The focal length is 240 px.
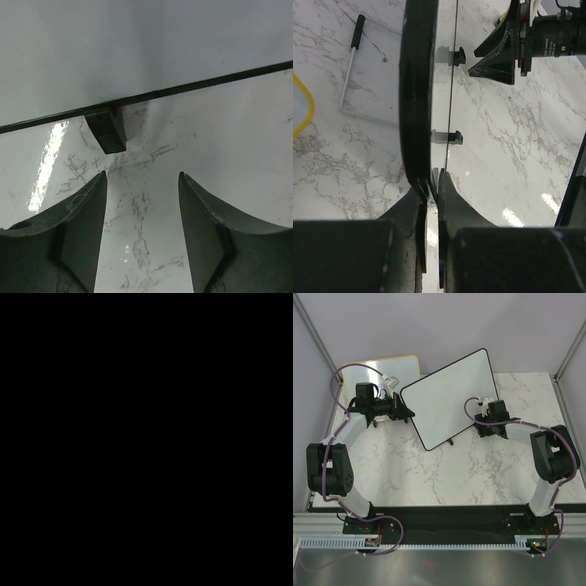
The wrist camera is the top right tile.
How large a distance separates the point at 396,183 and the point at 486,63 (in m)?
0.234

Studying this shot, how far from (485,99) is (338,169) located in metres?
0.284

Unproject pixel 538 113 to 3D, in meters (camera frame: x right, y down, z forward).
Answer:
(0.215, -0.071, 0.522)

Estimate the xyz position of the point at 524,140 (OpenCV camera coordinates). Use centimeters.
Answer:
(16.8, -1.1, 47.4)

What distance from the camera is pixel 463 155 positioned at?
15.09 inches

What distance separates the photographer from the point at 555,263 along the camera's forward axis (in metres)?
0.030

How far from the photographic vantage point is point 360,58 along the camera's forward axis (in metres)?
0.327

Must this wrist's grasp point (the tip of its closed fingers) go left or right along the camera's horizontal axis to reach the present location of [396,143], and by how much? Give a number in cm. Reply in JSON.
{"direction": "left", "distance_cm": 5.4}

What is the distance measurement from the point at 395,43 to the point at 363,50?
0.184ft

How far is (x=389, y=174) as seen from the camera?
31.0cm

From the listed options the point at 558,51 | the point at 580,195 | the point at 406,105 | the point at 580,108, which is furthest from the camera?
the point at 580,108

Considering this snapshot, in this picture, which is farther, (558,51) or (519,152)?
(519,152)

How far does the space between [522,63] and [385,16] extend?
22.2 centimetres

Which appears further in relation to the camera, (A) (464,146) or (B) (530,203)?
(B) (530,203)

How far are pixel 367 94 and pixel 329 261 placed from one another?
1.027 feet

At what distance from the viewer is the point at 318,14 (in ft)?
1.015

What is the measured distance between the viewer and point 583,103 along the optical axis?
645mm

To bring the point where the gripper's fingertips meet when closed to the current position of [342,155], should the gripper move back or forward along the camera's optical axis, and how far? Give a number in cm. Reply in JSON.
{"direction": "forward", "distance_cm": 13.5}

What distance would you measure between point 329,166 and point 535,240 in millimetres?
280

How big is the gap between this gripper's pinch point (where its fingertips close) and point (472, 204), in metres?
0.238

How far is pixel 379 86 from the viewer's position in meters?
0.332

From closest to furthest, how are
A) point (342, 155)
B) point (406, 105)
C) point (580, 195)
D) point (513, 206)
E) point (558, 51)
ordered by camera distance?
point (406, 105), point (342, 155), point (558, 51), point (513, 206), point (580, 195)

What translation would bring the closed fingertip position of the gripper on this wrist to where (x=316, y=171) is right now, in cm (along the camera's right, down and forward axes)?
(-13.4, 0.9, 11.6)

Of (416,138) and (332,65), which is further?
(332,65)

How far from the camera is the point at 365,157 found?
298mm

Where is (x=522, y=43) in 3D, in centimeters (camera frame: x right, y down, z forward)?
(11.5, -14.3, 33.2)

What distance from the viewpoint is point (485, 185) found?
1.287 ft
